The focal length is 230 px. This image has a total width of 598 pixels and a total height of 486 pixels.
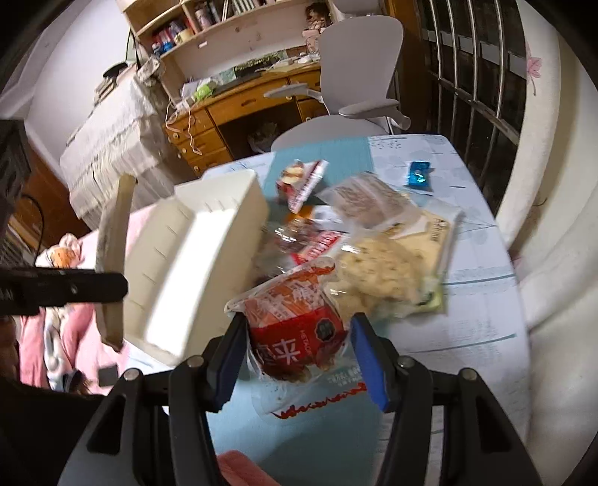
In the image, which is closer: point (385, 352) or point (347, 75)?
point (385, 352)

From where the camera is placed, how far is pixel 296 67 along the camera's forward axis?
889 millimetres

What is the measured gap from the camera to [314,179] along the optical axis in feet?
1.105

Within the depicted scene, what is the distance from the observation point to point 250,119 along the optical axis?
150.9cm

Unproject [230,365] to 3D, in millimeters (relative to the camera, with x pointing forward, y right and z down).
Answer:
(87, -30, 46)

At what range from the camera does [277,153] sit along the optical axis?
1.742 feet

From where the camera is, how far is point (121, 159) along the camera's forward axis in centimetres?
112.8

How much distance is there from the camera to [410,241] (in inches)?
10.71

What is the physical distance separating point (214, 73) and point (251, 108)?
679 mm

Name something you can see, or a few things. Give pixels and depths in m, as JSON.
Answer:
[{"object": "brown packet", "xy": [113, 254], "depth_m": 0.114}, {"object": "pale puffed-snack bag", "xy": [381, 269], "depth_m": 0.230}, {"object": "red-and-white packet", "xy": [302, 183], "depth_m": 0.341}, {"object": "red snack packet", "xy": [295, 329], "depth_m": 0.101}, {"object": "grey chair", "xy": [355, 93], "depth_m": 0.733}, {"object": "wooden desk", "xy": [232, 111], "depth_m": 1.058}]

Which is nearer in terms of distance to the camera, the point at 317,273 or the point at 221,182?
the point at 317,273

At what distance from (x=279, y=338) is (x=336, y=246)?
200mm

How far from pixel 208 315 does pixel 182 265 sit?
207mm

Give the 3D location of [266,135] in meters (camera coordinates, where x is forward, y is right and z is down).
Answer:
(1.517, -0.249, -0.905)

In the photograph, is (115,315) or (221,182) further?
(221,182)

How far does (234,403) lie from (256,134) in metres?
1.752

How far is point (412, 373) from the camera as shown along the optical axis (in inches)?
2.62

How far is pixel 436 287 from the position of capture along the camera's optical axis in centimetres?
23.2
